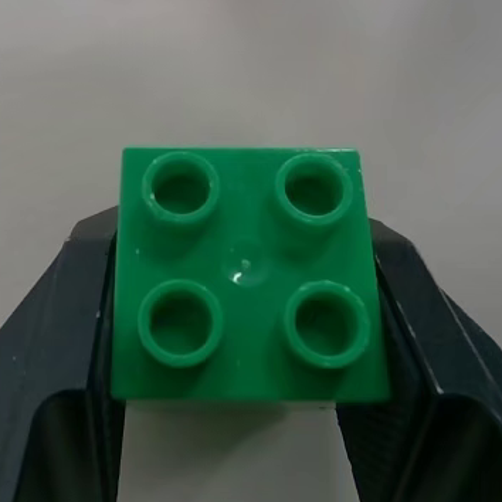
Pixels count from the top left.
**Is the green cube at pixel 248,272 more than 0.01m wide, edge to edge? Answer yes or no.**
yes

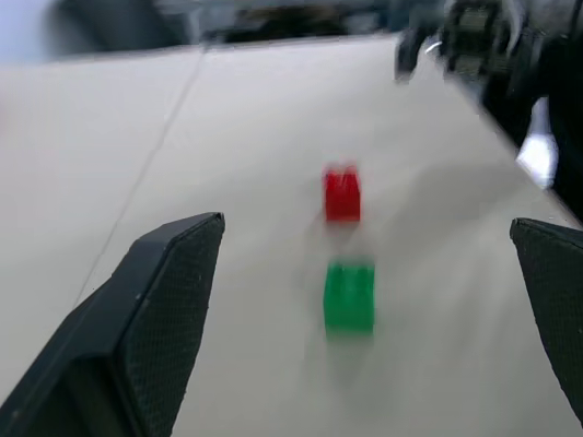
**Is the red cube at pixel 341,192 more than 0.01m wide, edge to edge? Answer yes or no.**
yes

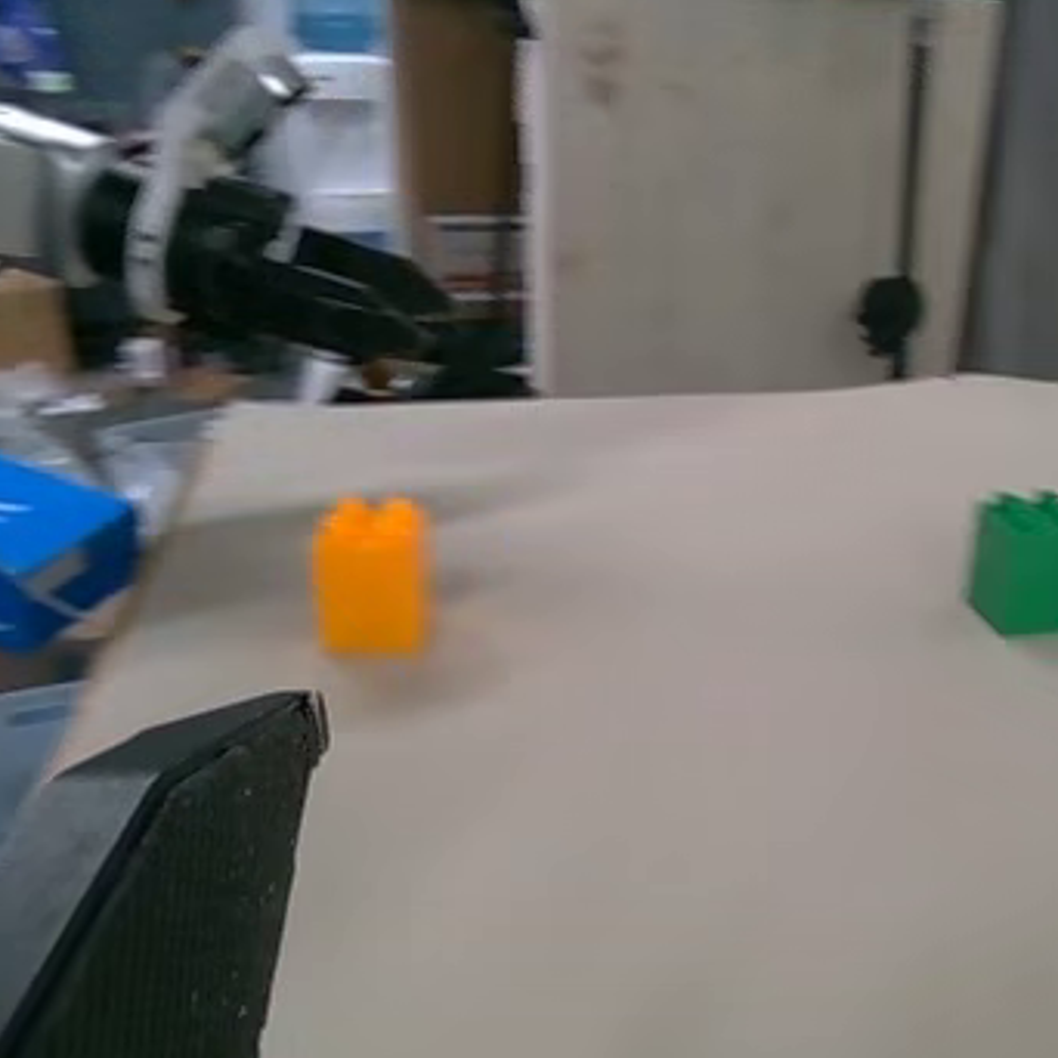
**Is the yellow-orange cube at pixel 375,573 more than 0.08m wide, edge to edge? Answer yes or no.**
no

